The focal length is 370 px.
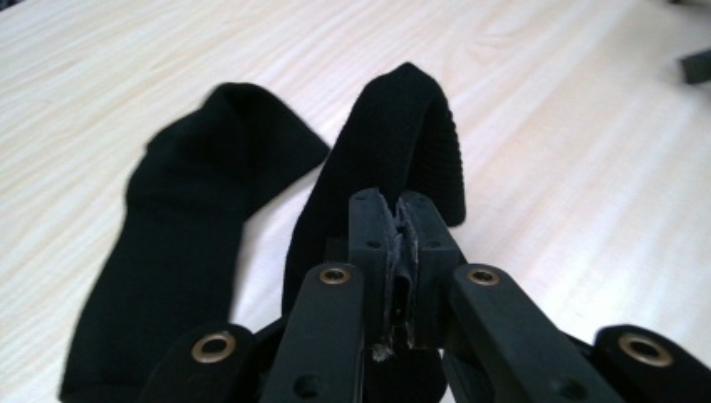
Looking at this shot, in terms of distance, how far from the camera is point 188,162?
209 millimetres

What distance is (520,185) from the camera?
0.229m

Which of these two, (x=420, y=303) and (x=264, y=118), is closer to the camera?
(x=420, y=303)

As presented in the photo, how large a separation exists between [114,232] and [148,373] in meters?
0.091

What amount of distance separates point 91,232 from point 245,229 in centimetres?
9.6

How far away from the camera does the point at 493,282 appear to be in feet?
0.230

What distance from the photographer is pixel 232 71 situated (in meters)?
0.283

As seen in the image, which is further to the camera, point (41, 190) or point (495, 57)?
point (495, 57)

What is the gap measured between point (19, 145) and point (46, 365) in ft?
0.528

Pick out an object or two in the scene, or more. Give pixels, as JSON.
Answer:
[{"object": "black sock", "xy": [403, 133]}]

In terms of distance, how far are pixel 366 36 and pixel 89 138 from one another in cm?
22.2

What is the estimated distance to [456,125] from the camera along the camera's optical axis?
0.253m

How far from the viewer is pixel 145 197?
215 millimetres

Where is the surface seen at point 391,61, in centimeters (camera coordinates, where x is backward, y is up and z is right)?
(-28.3, 10.9, 2.8)

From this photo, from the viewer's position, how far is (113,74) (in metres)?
0.285

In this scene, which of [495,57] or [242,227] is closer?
[242,227]

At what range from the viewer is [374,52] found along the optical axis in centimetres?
28.8

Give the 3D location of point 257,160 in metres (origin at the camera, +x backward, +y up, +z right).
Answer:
(-0.224, 0.026, -0.061)
